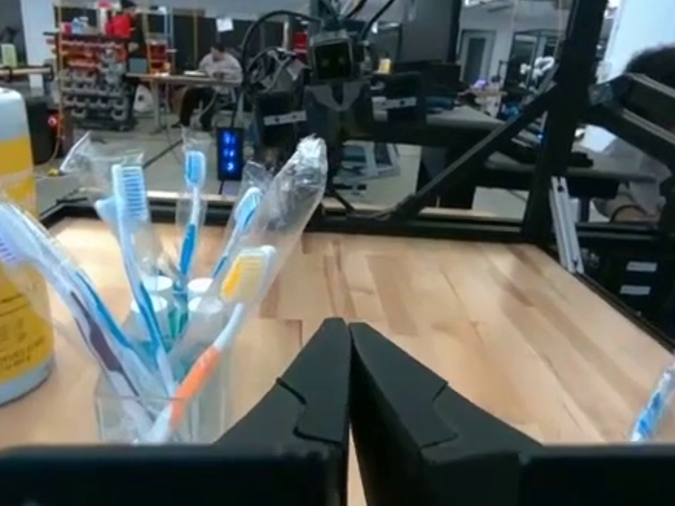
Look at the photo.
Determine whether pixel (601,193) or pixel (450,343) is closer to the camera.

pixel (450,343)

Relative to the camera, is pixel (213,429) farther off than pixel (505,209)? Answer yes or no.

no

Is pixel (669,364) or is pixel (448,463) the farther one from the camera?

pixel (669,364)

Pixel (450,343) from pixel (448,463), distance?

36.1 centimetres

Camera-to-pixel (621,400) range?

35.7 centimetres

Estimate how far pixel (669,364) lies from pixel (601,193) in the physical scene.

46.5 centimetres

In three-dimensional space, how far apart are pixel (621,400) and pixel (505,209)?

40.6 centimetres

